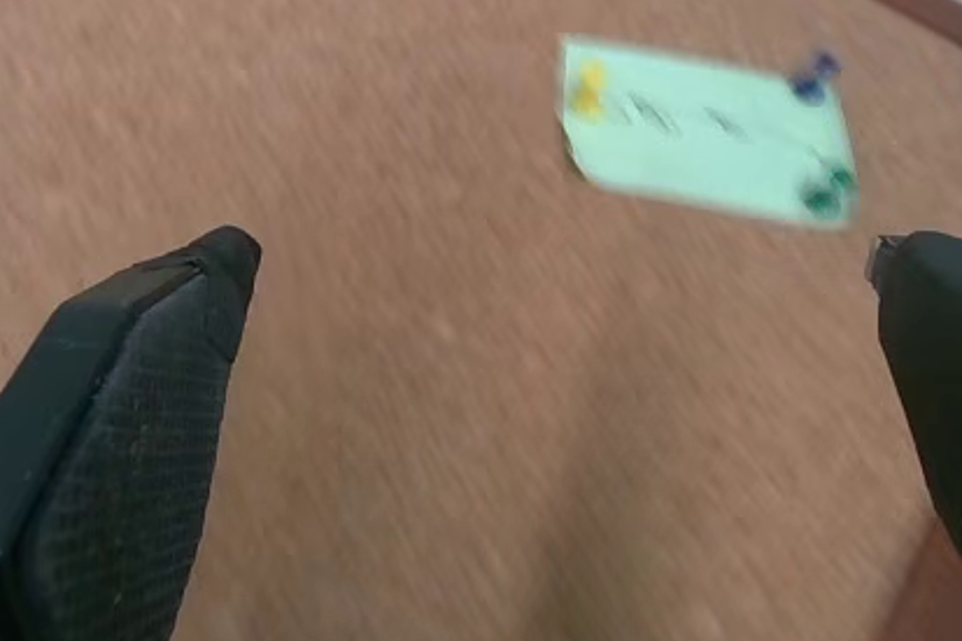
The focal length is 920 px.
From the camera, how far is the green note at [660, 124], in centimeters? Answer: The camera is separated from the green note at [660, 124] by 23.4 centimeters.
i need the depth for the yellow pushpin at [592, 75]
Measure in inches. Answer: From where the picture was taken, the yellow pushpin at [592, 75] is about 9.5 inches away.
